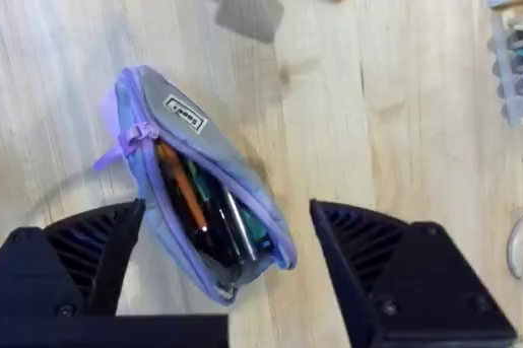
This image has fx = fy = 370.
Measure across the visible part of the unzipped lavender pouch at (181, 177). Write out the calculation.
True span: about 19.7 cm
Edges: (117, 102), (262, 271)
Span in pixels = sqrt((262 - 117)^2 + (271 - 102)^2) = 223 px
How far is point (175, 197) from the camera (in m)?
0.337
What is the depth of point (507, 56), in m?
0.406
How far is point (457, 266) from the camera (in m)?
0.121
